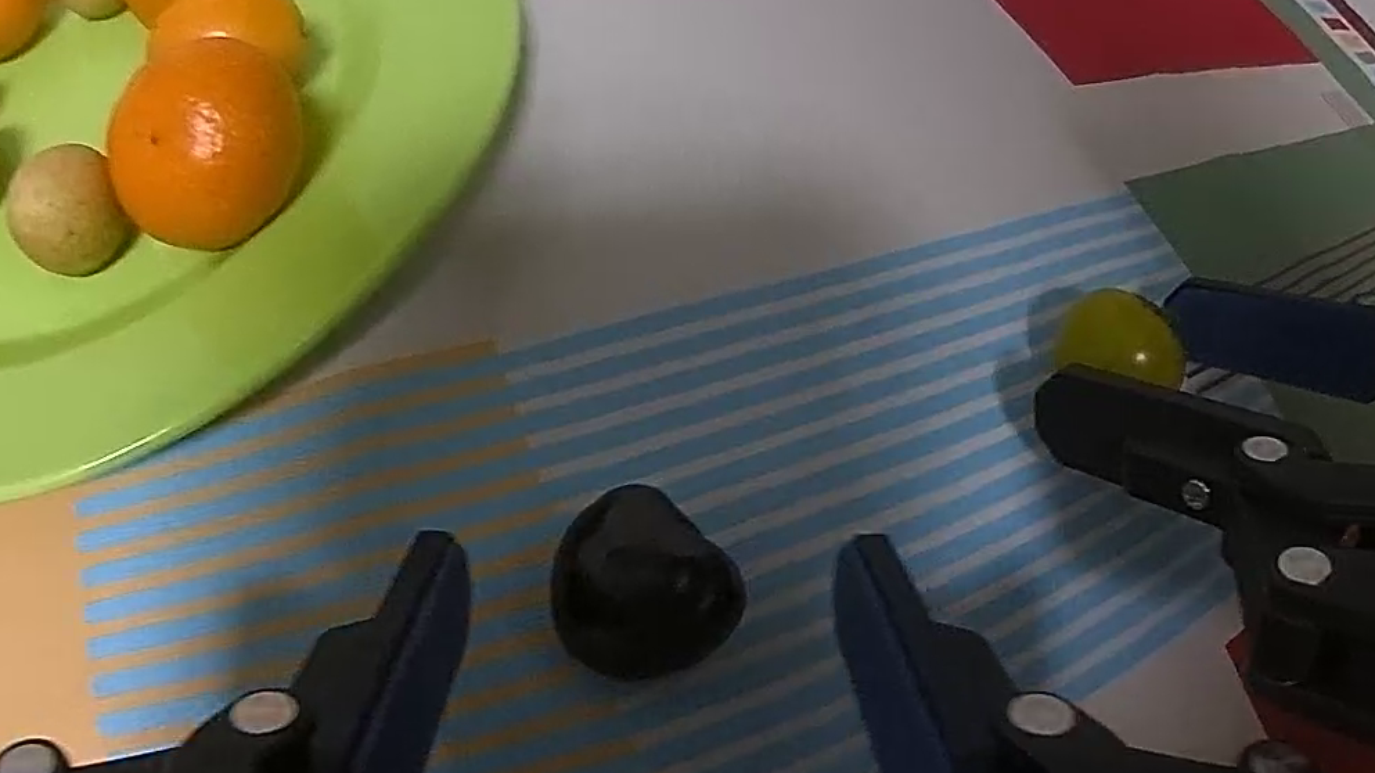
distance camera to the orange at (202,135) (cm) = 13.2
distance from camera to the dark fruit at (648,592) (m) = 0.110
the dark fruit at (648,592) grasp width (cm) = 2.7
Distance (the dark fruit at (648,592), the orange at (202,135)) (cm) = 10.7
